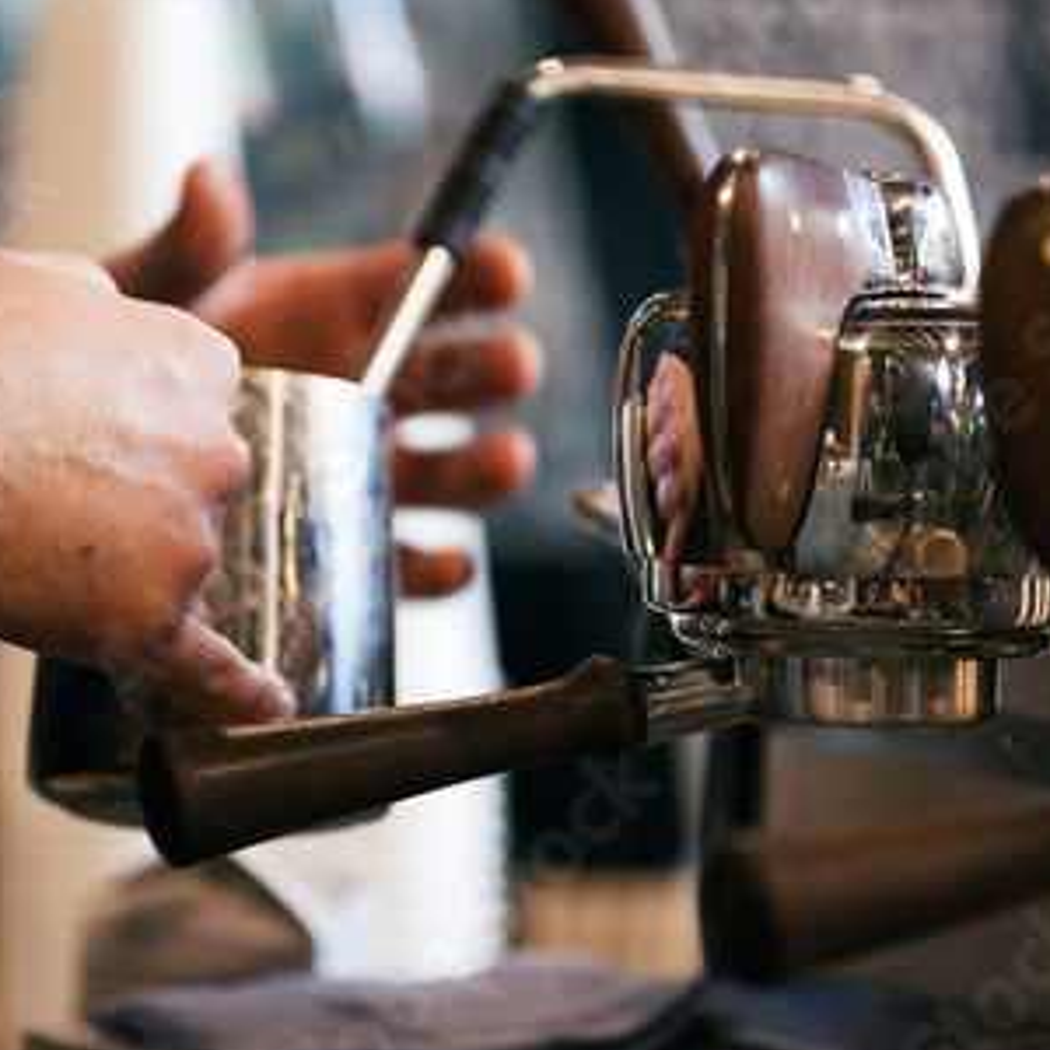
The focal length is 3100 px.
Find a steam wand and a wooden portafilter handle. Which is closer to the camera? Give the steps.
Steam wand: pixel (628, 85), depth ≈ 75.4 cm
Wooden portafilter handle: pixel (407, 754), depth ≈ 60.6 cm
Compare the depths: 60.6 < 75.4
Closer to the camera: wooden portafilter handle
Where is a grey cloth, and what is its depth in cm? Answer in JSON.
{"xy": [411, 1023], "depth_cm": 80.9}
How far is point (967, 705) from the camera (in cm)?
64.4
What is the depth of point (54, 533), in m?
0.649
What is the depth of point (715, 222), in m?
0.585
